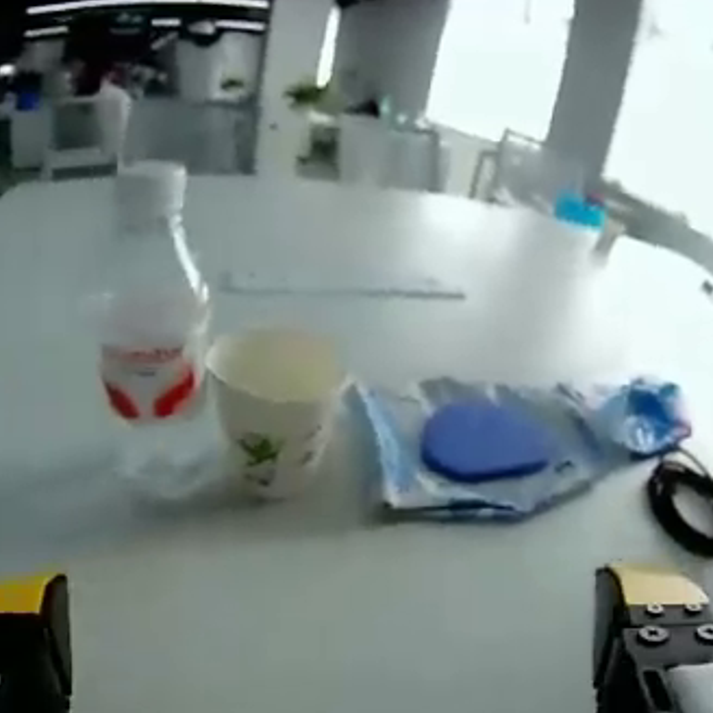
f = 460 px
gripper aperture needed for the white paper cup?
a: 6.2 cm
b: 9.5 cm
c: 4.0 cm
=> a
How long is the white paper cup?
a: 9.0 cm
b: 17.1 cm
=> a
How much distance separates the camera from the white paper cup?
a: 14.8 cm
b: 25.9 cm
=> b
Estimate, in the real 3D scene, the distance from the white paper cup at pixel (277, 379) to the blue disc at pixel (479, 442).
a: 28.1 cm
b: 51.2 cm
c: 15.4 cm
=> c
